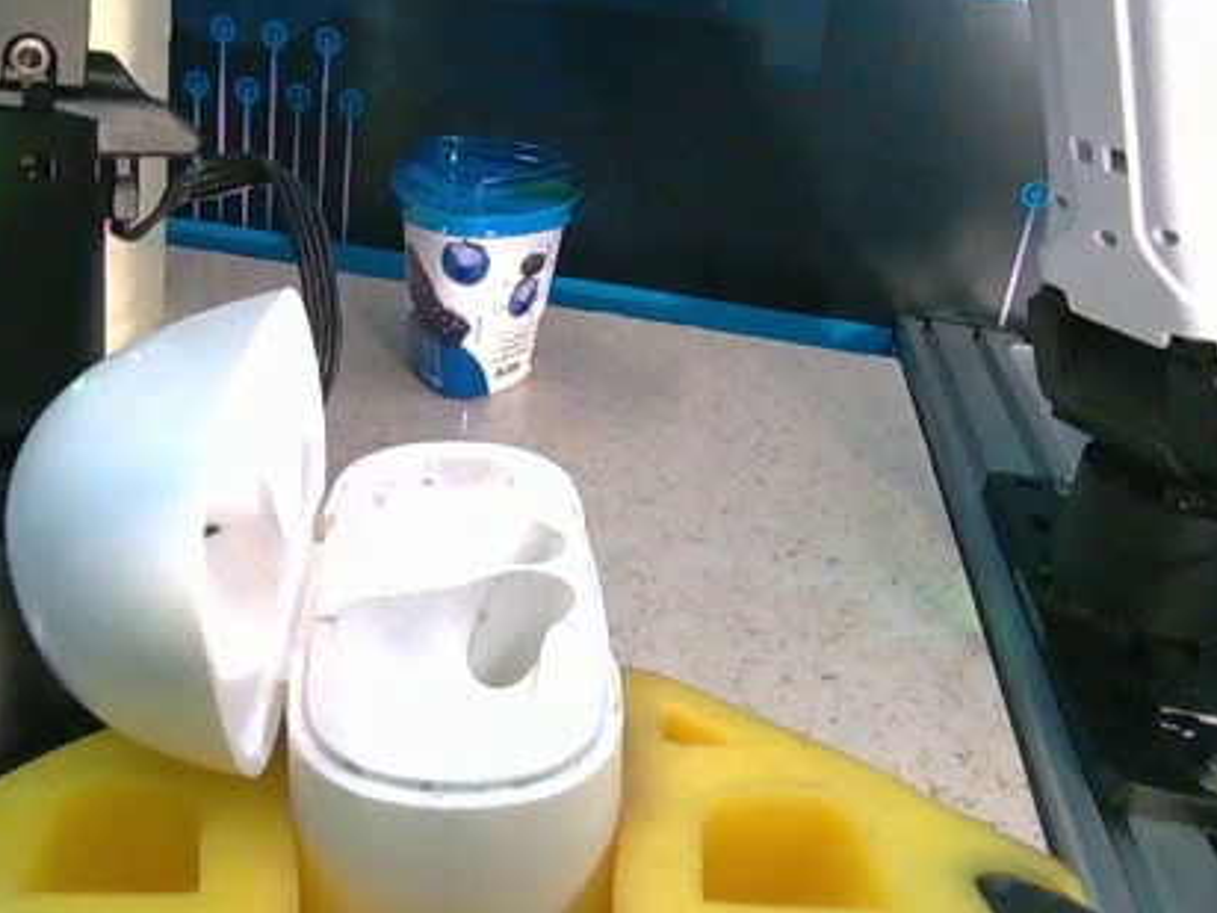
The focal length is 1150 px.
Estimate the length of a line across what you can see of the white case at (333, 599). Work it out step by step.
Real size ≈ 4.2 cm
Edges: (96, 368), (602, 860)
Size in the image = √((602 − 96)² + (860 − 368)²) = 706 px
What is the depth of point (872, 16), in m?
0.661
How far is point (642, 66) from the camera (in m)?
0.703
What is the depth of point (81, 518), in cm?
6.3
